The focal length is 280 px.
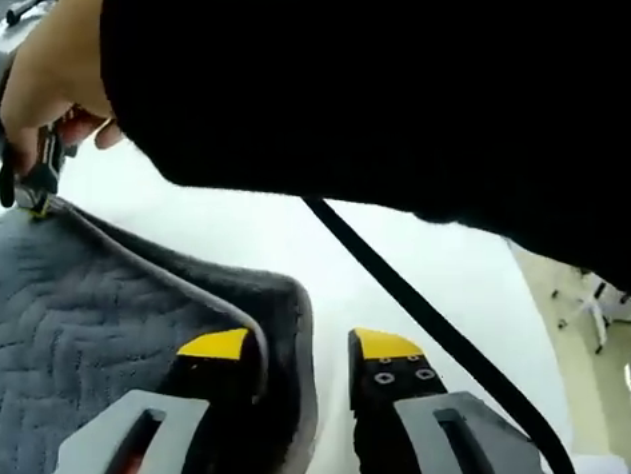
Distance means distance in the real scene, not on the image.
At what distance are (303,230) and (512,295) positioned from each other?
0.634 ft

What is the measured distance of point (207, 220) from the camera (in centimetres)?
23.3

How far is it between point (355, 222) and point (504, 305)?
0.16m

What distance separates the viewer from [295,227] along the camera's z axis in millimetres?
246

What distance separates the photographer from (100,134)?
0.13m

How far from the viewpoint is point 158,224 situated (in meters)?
0.21

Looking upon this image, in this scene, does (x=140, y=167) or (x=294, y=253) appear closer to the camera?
(x=294, y=253)

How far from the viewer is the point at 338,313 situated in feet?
0.55

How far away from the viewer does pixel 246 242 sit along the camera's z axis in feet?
0.70

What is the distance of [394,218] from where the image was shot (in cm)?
29.1

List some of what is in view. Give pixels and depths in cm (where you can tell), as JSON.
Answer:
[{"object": "white table", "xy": [266, 234], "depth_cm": 22.9}, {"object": "grey quilted towel", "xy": [39, 339]}, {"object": "dark sleeve", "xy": [426, 47]}]

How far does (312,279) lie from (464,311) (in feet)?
0.36

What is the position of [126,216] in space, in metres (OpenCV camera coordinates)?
(-0.170, -0.014, 0.213)

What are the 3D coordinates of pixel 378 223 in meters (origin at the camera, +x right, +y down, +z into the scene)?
(0.062, -0.013, 0.276)

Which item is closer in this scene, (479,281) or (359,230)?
(479,281)

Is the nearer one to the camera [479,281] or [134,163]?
[479,281]

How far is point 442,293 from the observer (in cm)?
19.2

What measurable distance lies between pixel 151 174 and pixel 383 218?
0.928ft
